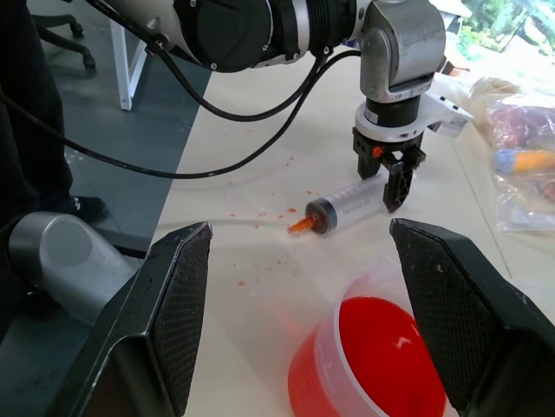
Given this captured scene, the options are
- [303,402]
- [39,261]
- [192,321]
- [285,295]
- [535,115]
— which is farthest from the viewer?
[535,115]

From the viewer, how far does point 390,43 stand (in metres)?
0.257

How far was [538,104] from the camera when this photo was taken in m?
0.532

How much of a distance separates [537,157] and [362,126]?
1.091 feet

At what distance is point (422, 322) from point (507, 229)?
0.420 m

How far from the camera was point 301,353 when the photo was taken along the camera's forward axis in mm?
243

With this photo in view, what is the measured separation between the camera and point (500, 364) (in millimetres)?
60

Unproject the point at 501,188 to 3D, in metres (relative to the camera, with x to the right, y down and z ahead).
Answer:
(0.315, -0.027, 0.467)

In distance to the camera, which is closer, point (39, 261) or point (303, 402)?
point (303, 402)

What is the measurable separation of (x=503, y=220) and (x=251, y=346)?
0.365m

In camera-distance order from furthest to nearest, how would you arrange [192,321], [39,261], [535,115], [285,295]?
[535,115] → [39,261] → [285,295] → [192,321]

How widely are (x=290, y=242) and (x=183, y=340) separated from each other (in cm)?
26.0

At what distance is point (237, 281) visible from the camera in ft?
0.941

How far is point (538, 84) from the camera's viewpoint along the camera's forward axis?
1.890 ft

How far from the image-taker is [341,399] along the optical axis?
171mm

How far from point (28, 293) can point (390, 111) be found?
0.435 meters

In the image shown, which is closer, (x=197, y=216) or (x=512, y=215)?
(x=197, y=216)

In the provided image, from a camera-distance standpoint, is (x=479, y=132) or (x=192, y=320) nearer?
(x=192, y=320)

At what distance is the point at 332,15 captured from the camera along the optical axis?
258 mm

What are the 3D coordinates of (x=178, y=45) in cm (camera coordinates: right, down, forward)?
(-6.7, -11.5, 24.0)

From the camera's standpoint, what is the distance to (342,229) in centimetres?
35.4

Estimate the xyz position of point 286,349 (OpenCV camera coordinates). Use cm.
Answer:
(1.0, 10.6, 25.7)
